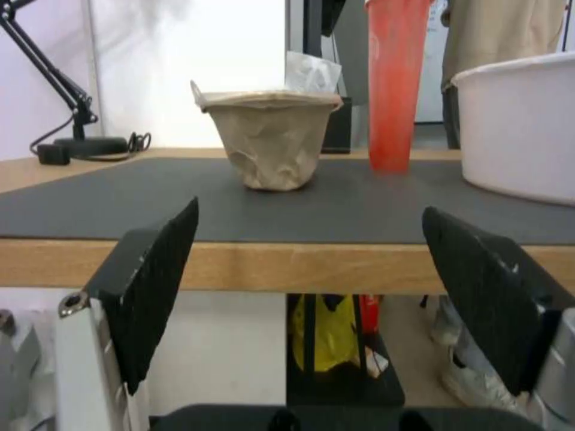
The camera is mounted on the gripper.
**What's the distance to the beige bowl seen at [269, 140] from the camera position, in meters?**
0.259 m

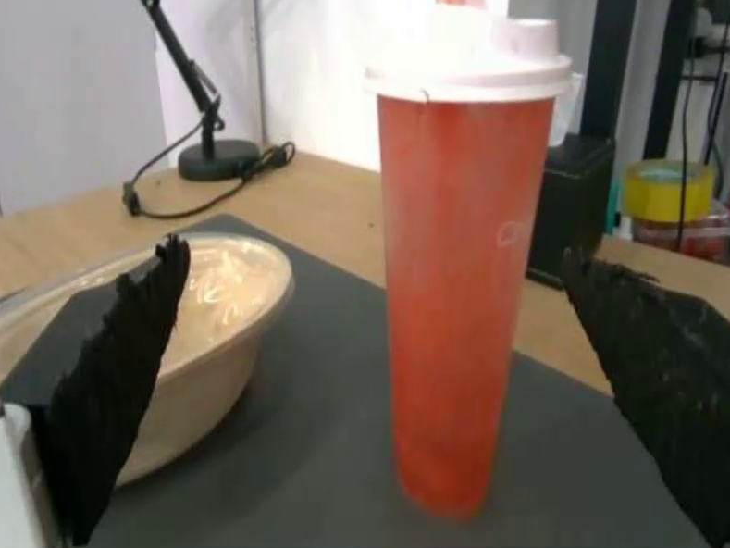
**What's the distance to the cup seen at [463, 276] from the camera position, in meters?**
0.197 m

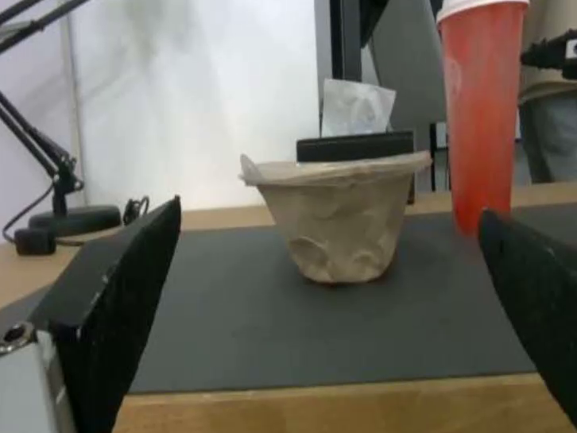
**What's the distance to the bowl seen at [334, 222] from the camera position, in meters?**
0.258 m

